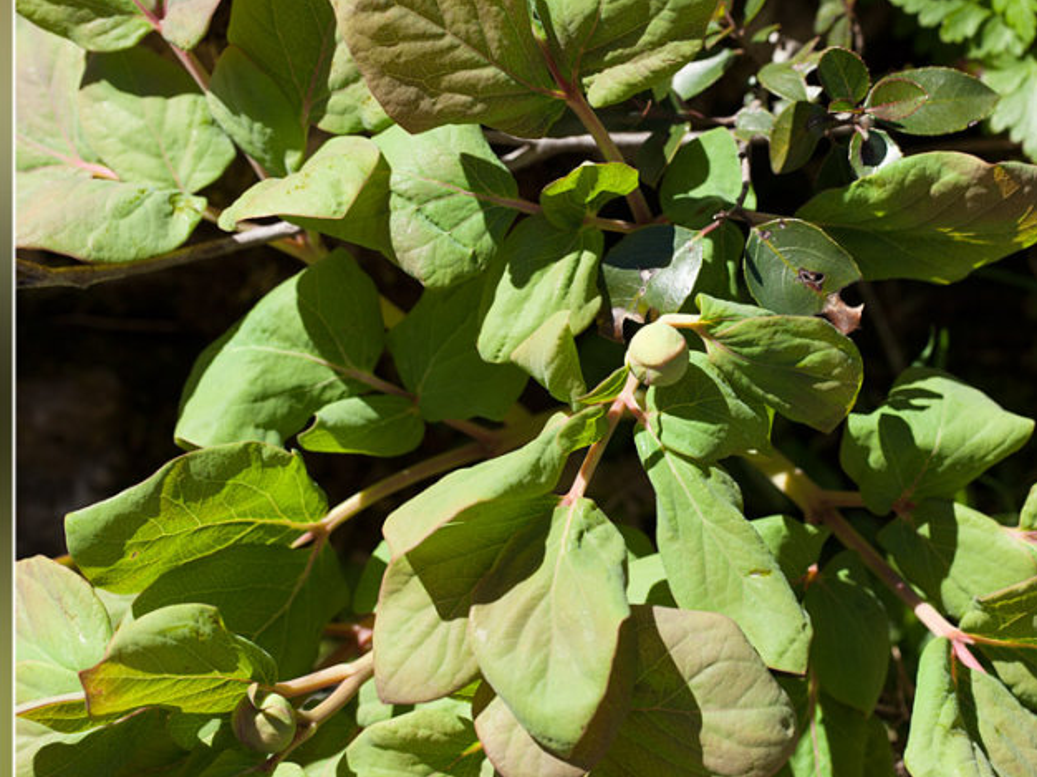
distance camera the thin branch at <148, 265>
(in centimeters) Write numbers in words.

thirty-one centimetres

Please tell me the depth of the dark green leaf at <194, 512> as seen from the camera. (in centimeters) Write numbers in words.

twenty-eight centimetres

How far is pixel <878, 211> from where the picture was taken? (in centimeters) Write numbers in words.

twenty-seven centimetres

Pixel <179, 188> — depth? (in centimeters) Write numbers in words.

thirty centimetres

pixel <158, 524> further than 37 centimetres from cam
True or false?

false

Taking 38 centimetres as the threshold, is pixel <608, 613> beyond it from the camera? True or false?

false

